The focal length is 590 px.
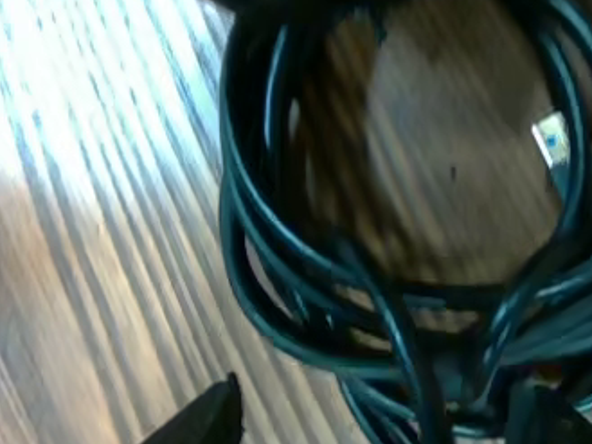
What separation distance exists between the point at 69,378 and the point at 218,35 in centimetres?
11.7

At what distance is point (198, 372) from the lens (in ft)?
0.597

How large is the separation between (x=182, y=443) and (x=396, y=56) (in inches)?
4.68

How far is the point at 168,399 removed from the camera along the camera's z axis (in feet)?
0.609

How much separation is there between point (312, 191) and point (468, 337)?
0.063 metres

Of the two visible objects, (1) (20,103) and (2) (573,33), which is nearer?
(2) (573,33)

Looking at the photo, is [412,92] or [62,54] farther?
[62,54]

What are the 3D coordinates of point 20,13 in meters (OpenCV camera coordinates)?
(-0.087, -0.067, 0.198)

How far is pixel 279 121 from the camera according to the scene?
0.493 ft

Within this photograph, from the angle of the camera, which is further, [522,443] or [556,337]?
[556,337]

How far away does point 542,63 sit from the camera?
0.467 ft

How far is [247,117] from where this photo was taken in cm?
14.9

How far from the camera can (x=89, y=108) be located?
0.627 ft

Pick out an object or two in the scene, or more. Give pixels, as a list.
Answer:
- cables (355, 351)

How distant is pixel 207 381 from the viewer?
18.1 cm

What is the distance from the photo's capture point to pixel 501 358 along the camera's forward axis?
123mm

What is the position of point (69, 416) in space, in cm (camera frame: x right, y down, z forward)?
(-7.0, 6.1, 19.7)

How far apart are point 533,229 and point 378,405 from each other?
2.38 inches
